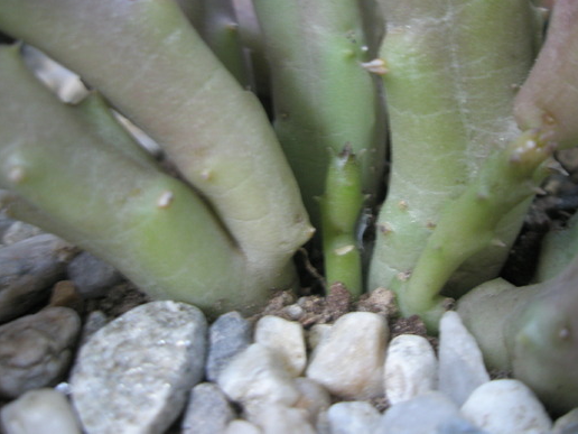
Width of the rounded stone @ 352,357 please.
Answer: 0.008 m
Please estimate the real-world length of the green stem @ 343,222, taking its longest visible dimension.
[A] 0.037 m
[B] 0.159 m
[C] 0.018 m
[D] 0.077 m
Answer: C
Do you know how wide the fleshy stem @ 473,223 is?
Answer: 0.008 m
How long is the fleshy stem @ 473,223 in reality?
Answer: 0.025 m
